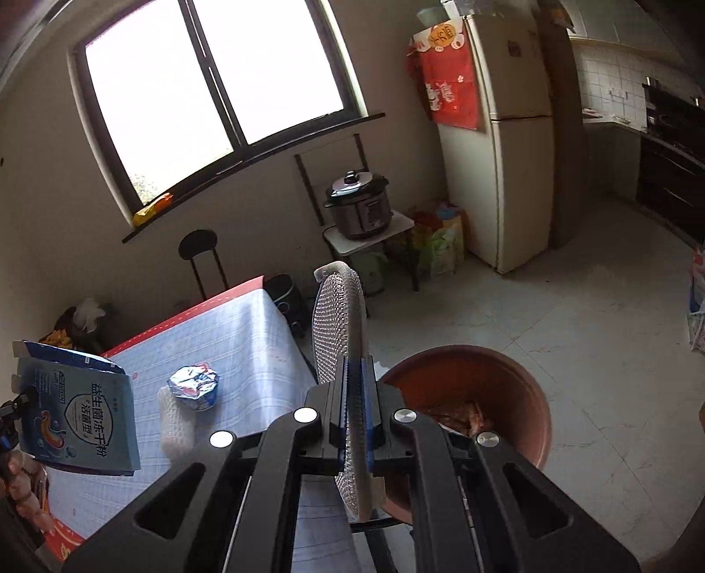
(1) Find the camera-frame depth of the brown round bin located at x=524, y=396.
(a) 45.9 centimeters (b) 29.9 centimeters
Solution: b
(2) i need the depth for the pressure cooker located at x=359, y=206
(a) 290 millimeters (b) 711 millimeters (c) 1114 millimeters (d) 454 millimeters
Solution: c
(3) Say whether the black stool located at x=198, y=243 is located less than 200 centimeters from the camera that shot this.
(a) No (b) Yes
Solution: b
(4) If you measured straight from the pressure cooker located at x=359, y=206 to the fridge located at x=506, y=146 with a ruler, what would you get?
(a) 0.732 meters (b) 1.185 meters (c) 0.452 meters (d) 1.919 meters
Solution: a
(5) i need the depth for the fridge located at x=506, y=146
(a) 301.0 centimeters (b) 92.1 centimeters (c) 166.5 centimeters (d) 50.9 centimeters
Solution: b
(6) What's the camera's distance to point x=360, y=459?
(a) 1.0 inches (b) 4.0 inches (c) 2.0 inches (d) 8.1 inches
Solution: b
